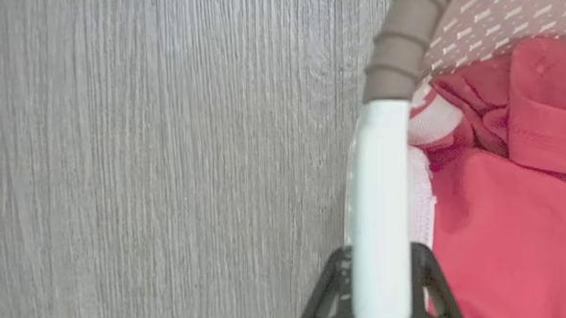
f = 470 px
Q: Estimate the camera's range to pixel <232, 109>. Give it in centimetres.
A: About 29.0 cm from the camera.
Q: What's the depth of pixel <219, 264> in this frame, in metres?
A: I'd say 0.287 m.
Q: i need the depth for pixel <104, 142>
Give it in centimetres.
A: Pixel <104, 142> sits about 28.7 cm away.
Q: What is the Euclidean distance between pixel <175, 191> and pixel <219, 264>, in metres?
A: It comes to 0.049 m.
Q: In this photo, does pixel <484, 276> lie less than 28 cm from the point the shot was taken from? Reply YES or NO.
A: YES
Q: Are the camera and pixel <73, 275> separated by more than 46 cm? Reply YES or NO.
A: NO
